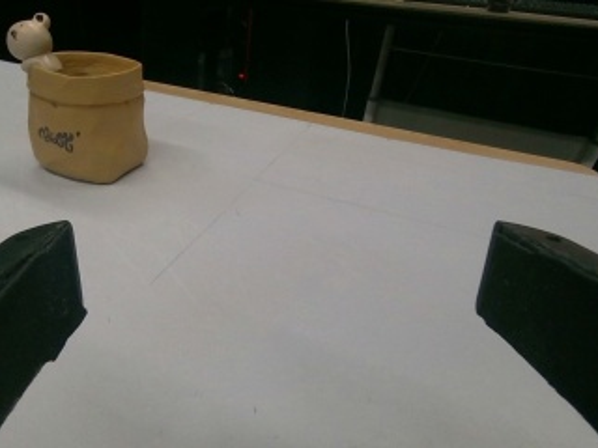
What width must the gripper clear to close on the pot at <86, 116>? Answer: 8 cm
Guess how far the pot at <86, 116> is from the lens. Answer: 27 cm
